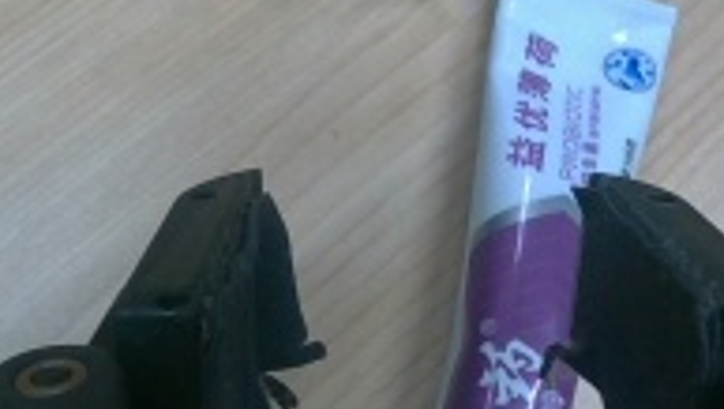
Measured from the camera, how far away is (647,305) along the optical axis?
8.6 cm

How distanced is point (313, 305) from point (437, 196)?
4.0cm

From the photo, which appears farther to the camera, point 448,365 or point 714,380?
point 448,365

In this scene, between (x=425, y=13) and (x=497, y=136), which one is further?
(x=425, y=13)

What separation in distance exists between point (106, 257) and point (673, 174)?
13.8 centimetres

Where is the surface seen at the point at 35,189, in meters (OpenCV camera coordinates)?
(-0.078, -0.004, 0.194)

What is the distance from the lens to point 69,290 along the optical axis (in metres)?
0.188

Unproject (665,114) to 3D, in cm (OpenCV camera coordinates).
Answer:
(7.6, -2.2, 20.5)

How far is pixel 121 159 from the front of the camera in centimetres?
19.7

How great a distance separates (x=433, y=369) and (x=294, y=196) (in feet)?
0.171

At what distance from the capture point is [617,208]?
0.096 metres

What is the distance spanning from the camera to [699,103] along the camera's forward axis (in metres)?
0.206

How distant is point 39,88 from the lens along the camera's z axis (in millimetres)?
201

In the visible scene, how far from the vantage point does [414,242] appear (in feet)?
0.638

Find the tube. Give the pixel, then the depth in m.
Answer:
(519, 309), 0.165 m

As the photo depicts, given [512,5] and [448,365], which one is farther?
[512,5]

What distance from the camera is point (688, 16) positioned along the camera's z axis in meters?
0.213

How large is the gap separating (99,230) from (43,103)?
0.036 m
